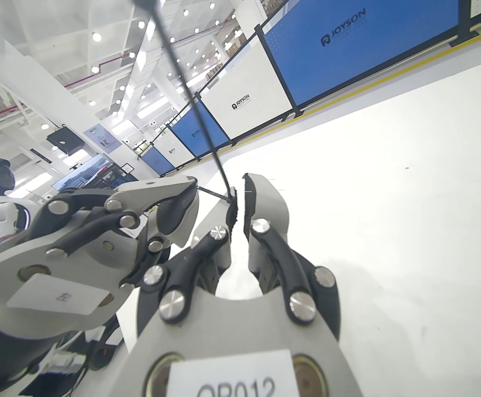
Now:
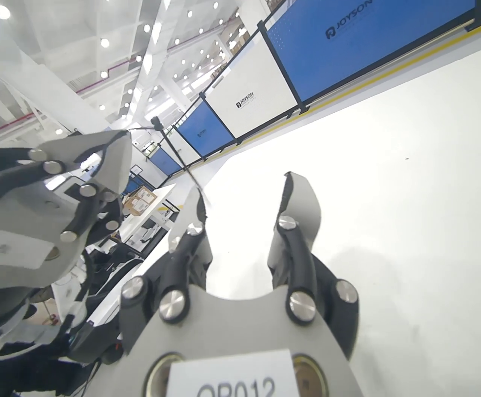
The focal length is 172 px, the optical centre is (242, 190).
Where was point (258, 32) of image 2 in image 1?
[255, 36]
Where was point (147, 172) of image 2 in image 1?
[138, 171]
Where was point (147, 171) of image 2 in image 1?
[139, 170]
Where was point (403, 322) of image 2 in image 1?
[409, 324]
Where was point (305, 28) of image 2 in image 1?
[301, 34]
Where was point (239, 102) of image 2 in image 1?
[235, 104]
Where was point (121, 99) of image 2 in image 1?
[112, 95]
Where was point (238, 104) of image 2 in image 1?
[234, 106]
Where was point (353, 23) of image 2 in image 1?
[347, 32]
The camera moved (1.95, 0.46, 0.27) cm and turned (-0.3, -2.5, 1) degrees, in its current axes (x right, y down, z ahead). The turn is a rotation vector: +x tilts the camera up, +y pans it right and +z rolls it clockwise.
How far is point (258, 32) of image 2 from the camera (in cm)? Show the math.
Match in image 1: (255, 36)
Lens distortion: small
Corrected for the turn = (255, 36) rotated by (0.3, 2.5, -1) degrees = (260, 33)
Disparity in x = 260 - 258 = 2 px, too small to triangulate
Depth by eye ≈ 185.4 cm
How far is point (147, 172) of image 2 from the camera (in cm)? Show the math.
Match in image 1: (138, 171)
Lens distortion: small
Corrected for the turn = (138, 171) rotated by (0.3, 2.5, -1) degrees = (148, 172)
Disparity in x = 148 - 147 = 1 px, too small to triangulate
Depth by eye ≈ 461.7 cm
